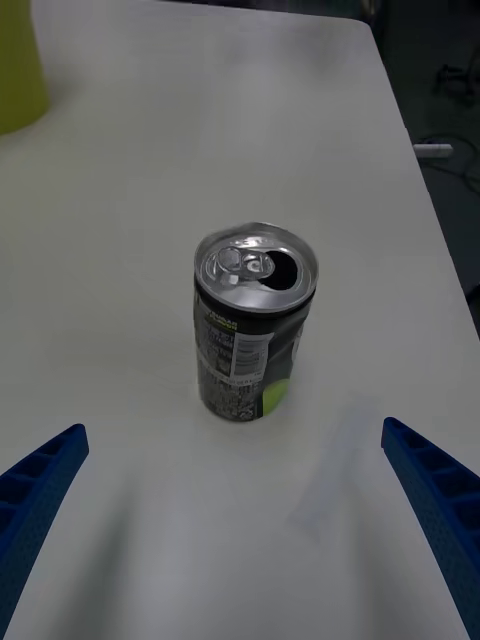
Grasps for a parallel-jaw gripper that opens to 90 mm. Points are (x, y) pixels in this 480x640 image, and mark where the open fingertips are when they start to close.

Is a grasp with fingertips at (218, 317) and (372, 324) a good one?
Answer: No

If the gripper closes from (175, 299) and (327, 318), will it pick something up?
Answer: Yes

